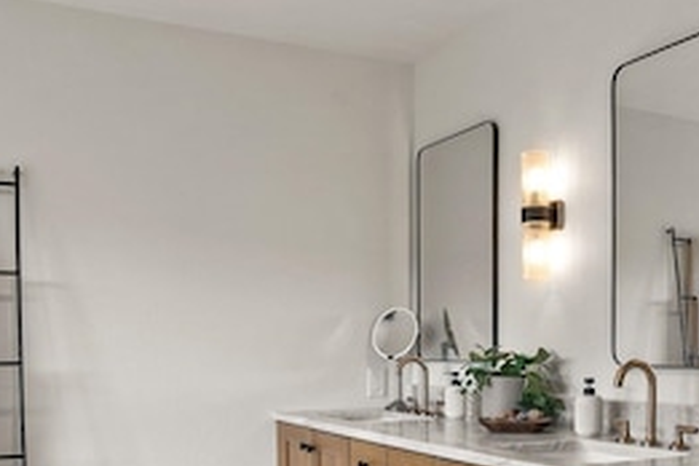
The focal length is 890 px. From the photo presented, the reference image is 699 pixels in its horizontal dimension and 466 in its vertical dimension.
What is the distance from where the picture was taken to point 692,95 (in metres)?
2.70

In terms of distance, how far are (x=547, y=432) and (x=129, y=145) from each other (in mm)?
2135

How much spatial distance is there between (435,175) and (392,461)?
5.34ft

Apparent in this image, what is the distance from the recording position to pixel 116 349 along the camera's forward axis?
12.5 feet

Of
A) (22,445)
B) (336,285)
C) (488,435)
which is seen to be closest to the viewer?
(488,435)

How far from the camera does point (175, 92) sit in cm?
403

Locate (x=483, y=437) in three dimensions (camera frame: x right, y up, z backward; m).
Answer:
(0.45, -0.68, -2.86)

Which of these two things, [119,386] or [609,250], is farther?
[119,386]

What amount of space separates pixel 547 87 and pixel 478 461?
1.62 metres

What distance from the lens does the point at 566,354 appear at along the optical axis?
126 inches

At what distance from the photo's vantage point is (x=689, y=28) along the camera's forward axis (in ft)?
9.03

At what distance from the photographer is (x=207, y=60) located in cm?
410

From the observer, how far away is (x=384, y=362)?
426 cm

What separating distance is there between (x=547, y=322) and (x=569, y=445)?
0.70m

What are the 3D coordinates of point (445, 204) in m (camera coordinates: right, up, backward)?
(0.44, 0.12, -4.02)

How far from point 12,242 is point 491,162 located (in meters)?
1.96

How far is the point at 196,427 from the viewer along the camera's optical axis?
3898 millimetres

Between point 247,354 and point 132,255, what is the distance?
0.66 meters

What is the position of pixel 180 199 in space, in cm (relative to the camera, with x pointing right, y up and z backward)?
(-72, 13, -398)

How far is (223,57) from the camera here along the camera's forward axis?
4.13m

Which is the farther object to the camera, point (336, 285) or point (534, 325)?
point (336, 285)

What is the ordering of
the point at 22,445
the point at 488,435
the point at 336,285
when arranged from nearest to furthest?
the point at 488,435 → the point at 22,445 → the point at 336,285

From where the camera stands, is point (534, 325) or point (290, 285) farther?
point (290, 285)
